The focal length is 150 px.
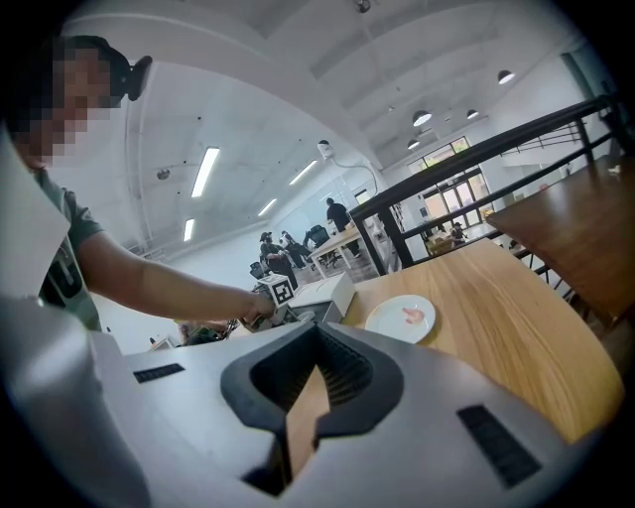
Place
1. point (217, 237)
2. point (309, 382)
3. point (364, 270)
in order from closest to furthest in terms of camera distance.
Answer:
point (309, 382), point (364, 270), point (217, 237)

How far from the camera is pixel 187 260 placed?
14.026 ft

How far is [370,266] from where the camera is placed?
264.6cm

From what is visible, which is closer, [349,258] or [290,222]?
[349,258]

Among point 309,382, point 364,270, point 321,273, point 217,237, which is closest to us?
point 309,382

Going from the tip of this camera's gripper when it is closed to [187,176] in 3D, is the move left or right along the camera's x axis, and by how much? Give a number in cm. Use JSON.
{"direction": "left", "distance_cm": 303.2}

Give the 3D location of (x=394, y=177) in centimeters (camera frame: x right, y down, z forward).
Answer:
(342.3, -338.2, 597.2)

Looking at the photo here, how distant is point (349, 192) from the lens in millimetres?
5167

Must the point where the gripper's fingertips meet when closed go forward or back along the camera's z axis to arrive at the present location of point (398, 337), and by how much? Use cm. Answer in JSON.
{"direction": "forward", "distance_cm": 14.2}

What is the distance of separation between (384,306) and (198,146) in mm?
3825

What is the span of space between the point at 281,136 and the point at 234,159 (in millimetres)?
1367

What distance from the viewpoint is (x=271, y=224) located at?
6.558 metres

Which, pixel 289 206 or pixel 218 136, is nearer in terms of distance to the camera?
pixel 218 136

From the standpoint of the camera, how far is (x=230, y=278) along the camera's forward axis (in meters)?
5.223

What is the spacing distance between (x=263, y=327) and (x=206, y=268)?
19.355 feet

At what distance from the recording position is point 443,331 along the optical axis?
0.203 metres

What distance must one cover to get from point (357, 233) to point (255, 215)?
571.9 centimetres

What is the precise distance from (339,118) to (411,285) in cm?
225.8

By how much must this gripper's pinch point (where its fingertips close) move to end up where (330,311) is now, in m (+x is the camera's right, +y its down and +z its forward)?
(0.040, 0.108, 0.282)

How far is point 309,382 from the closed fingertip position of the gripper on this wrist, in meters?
0.266

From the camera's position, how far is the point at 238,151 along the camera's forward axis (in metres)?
3.016

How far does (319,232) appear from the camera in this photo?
4.013 m

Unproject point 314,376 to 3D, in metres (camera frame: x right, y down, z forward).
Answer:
(-0.010, 0.266, 0.265)

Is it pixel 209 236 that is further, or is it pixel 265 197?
pixel 265 197

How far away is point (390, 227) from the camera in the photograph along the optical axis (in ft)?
2.356

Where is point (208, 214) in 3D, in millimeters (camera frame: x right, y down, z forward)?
(-4130, -1387, 4821)

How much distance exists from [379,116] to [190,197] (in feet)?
20.022
